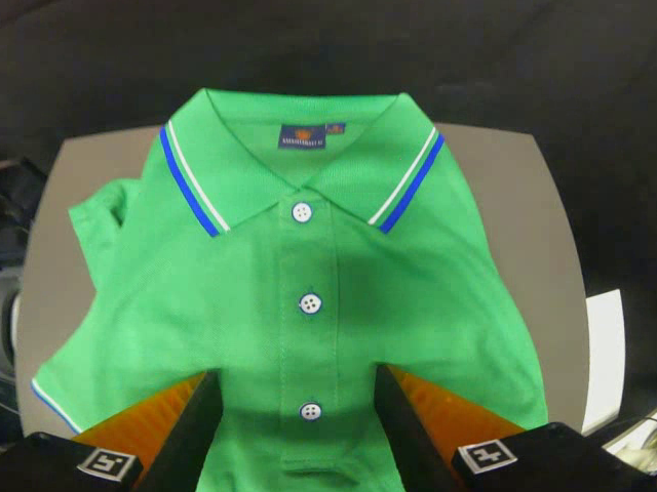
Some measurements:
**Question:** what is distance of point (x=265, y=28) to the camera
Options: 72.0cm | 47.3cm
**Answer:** 47.3cm

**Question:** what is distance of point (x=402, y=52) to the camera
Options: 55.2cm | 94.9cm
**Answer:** 55.2cm

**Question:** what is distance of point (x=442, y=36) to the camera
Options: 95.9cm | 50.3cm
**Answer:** 50.3cm

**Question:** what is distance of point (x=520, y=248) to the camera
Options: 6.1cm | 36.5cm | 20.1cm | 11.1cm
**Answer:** 20.1cm

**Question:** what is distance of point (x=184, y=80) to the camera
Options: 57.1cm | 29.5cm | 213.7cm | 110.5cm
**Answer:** 57.1cm

